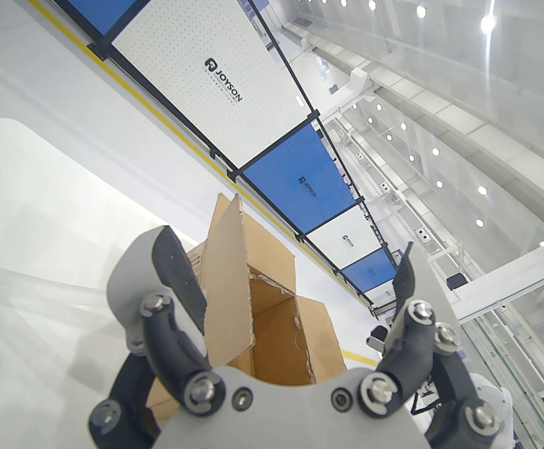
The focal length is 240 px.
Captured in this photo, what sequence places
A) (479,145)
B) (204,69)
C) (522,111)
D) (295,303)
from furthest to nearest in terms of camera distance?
(479,145), (522,111), (204,69), (295,303)

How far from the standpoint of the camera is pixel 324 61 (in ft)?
22.555

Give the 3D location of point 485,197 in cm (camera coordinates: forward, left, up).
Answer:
(516.8, -513.2, 66.2)

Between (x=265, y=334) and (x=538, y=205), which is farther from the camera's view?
(x=538, y=205)

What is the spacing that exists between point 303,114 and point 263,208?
1206 millimetres

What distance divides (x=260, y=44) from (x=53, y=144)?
175.9 cm

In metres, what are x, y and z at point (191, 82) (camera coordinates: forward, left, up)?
(2.180, 0.727, 1.271)

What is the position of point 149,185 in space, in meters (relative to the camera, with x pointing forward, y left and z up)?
(1.600, 0.804, 0.253)

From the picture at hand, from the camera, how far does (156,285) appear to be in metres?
0.084

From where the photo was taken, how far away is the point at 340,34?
679.7 centimetres

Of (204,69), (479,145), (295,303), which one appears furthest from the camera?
(479,145)

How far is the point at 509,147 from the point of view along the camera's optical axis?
4304mm

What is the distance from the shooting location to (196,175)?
86.48 inches

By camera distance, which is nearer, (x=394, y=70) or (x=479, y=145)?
(x=479, y=145)

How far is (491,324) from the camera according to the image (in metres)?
6.023

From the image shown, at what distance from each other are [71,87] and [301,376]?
2.019 metres

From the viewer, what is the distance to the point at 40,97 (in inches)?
49.76

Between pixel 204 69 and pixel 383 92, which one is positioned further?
pixel 383 92

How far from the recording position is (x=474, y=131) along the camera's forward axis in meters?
4.792

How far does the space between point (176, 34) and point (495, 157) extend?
6.001 metres

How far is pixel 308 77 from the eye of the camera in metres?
6.891

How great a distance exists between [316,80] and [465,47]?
12.324 ft

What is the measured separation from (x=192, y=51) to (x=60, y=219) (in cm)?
219.6
